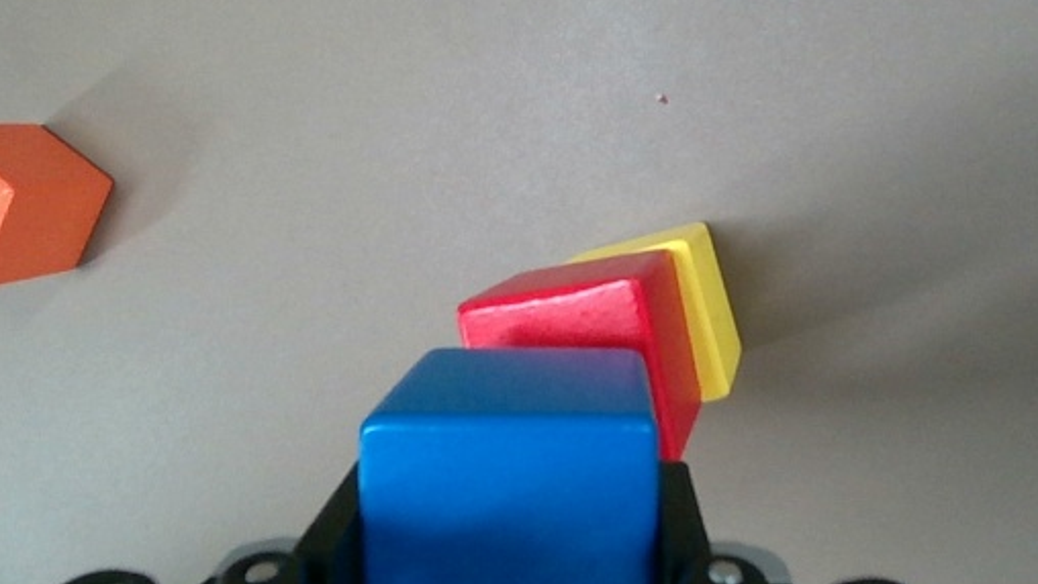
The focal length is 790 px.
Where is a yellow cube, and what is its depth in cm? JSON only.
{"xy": [716, 342], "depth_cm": 23.4}
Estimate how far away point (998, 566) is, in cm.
26.6
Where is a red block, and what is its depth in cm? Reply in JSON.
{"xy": [620, 301], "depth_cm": 17.9}
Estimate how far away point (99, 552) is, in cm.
38.1
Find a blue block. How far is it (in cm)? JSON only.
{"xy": [505, 460], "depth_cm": 12.7}
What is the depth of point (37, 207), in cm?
32.6
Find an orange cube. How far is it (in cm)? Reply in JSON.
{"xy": [11, 199], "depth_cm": 31.4}
